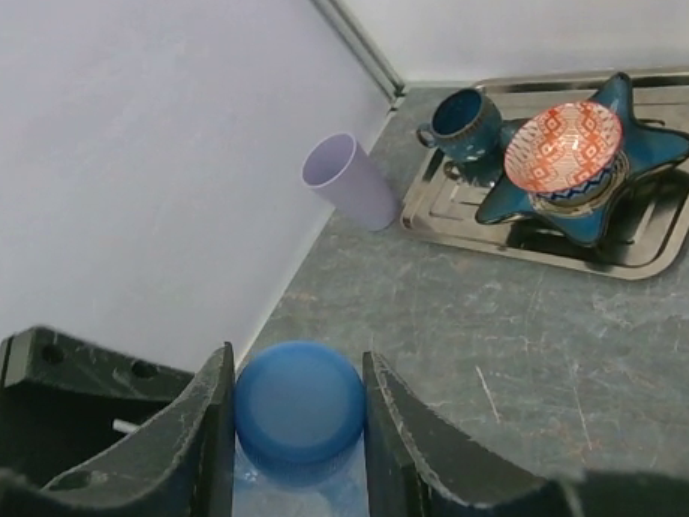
Q: Under 100 centimeters from the camera, the lilac cup at (349,182)?
A: Yes.
Q: Find how much deeper the teal mug at (460,117) is than the red patterned bowl at (563,147) in this image. [cm] Digits only.
A: 10.9
Q: How far does the camera sit from the blue star dish at (517,204)? [cm] Digits only.
A: 66.5
Q: What's the camera's distance to the metal tray at (653,242)? [cm] Digits only.
A: 58.0
Q: Identify whichever of the spot at pixel (261,89) and the spot at pixel (653,50) lies farther from the camera.
A: spot at pixel (261,89)
Q: Which sits closer to the camera, the spot at pixel (119,375) or the spot at pixel (640,388), in this frame?
A: spot at pixel (119,375)
Q: Which is closer to where the photo was taken from, the spot at pixel (563,150) or the spot at pixel (306,313)?
A: spot at pixel (563,150)
